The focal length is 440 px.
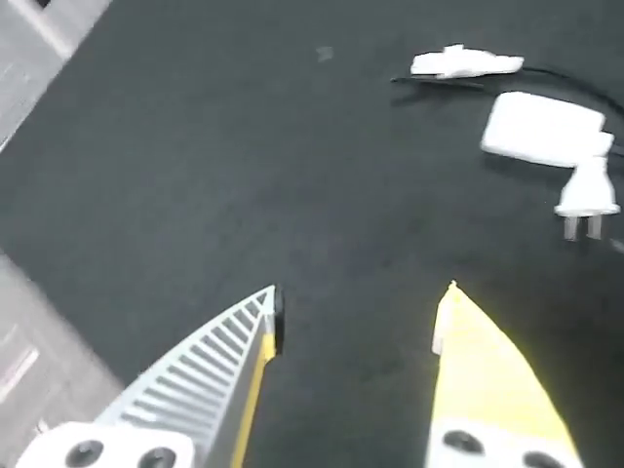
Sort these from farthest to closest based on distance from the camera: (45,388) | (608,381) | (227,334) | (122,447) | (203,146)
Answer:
(45,388)
(203,146)
(608,381)
(227,334)
(122,447)

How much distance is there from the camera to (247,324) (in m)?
0.111

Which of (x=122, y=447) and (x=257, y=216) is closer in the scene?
(x=122, y=447)

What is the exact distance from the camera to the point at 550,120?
230 mm

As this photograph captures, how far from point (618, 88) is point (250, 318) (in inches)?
9.74

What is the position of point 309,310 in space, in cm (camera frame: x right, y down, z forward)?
(0.5, 5.1, 27.6)

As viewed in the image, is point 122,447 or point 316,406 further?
point 316,406

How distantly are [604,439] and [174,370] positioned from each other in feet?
0.840

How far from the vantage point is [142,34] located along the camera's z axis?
0.996ft

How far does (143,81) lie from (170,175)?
0.223 ft

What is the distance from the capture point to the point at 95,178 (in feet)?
1.019

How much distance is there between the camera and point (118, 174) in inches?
12.07

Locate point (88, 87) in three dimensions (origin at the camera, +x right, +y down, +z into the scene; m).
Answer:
(-0.150, -0.100, 0.313)

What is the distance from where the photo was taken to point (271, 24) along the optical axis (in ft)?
0.931

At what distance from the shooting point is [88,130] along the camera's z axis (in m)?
0.312

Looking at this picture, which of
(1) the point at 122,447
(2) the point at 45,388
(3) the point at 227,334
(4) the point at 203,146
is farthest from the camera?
(2) the point at 45,388

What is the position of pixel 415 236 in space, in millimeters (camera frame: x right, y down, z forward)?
(67, 4, 262)

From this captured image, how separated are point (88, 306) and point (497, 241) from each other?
0.889 ft

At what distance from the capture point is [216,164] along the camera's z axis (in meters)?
0.291

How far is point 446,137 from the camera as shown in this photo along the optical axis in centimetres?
26.0

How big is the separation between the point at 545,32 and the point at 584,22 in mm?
21

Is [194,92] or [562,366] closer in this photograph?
[562,366]

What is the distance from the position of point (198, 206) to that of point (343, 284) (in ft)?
0.356
